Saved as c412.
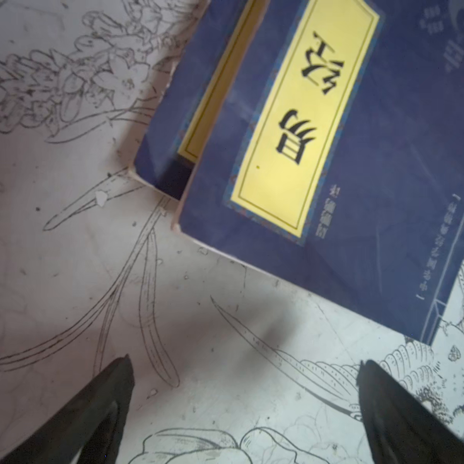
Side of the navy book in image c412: right.
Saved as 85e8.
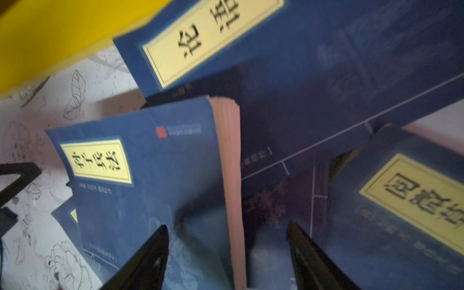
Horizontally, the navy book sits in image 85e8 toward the left.
